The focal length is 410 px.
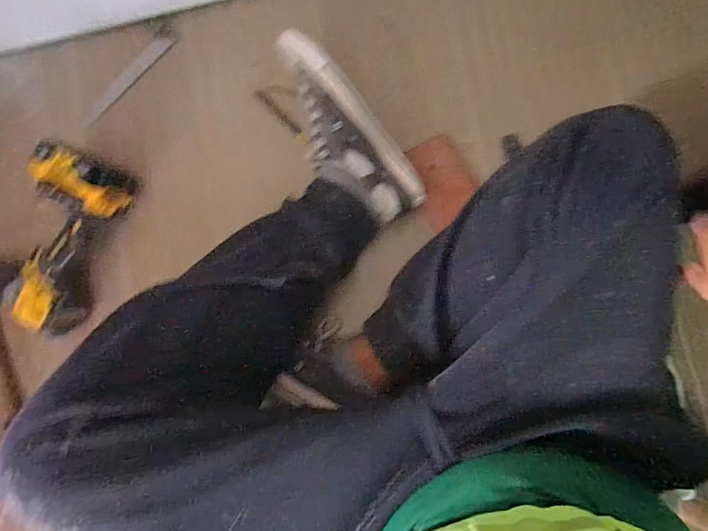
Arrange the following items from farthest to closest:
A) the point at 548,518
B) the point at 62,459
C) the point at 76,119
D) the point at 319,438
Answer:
the point at 76,119, the point at 319,438, the point at 62,459, the point at 548,518

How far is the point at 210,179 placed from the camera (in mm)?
629

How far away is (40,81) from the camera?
686 mm

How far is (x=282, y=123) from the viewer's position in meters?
0.631

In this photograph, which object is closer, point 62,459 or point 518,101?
point 62,459

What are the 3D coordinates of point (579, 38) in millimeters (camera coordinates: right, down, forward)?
(327, -328, 586)

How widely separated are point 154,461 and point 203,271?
194 mm

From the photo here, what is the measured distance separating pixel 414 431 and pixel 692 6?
0.664m

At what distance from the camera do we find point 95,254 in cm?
61.2

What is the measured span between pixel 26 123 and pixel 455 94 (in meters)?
0.694

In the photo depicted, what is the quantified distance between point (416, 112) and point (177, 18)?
17.07 inches

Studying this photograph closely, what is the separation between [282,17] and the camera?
651 millimetres

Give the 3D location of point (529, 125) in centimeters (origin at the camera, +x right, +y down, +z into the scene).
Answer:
(25.4, -20.3, 58.7)

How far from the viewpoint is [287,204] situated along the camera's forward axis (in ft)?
1.769

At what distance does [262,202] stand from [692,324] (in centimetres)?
62.7

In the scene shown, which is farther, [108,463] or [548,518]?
[108,463]

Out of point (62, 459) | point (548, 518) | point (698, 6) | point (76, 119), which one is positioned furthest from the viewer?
point (76, 119)

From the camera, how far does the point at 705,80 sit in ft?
1.824

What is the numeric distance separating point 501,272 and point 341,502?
0.287 metres

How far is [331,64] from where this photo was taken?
0.522 m

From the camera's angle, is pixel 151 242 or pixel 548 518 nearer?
pixel 548 518

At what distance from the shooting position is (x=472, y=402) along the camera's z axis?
0.402 m

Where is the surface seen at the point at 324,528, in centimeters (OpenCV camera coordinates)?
(-2.8, 25.2, 39.5)
